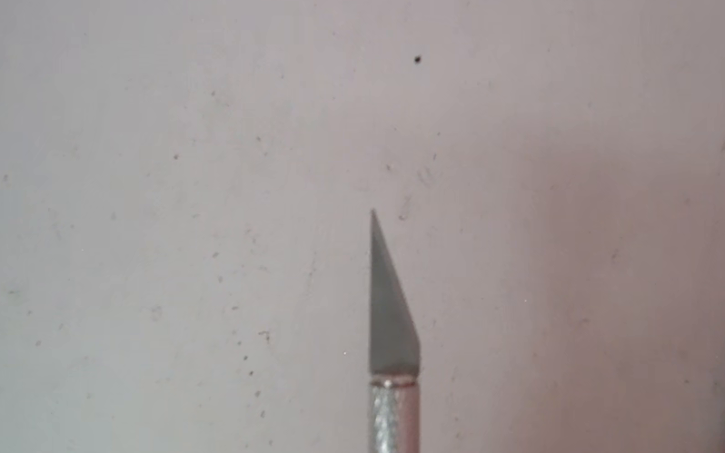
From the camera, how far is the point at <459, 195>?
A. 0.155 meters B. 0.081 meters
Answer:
A. 0.155 meters
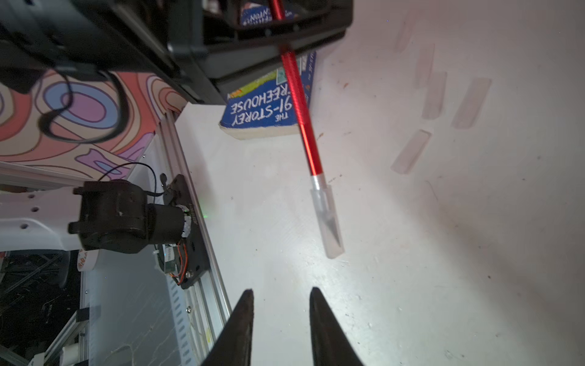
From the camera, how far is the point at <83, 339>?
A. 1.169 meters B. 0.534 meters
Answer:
B. 0.534 meters
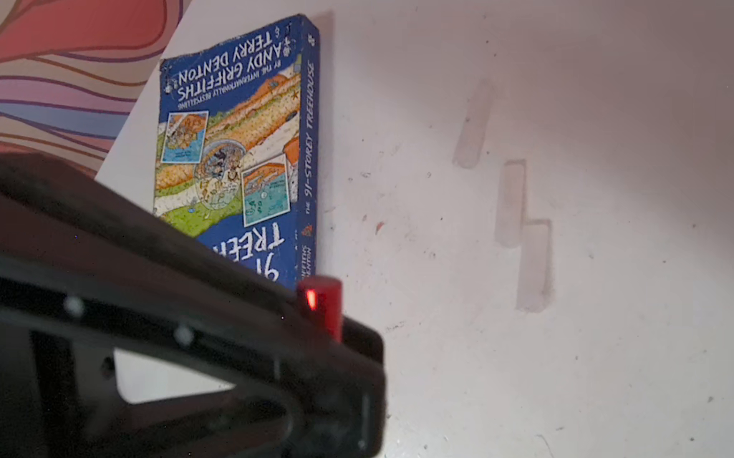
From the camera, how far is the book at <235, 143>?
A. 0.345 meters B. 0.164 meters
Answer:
A. 0.345 meters
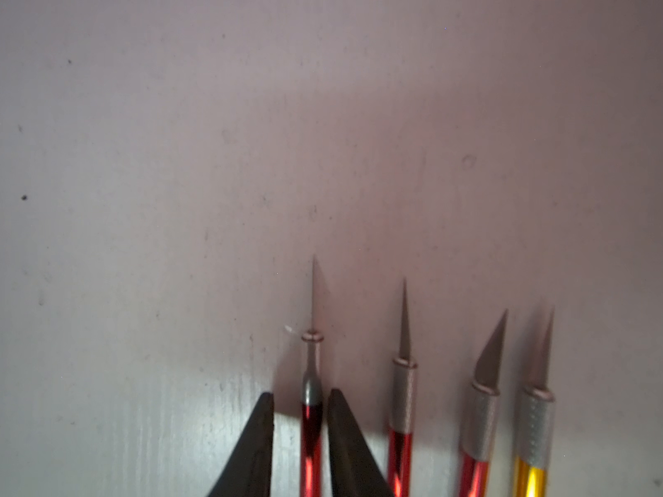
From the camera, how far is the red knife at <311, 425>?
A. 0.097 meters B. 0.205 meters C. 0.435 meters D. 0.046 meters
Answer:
A. 0.097 meters
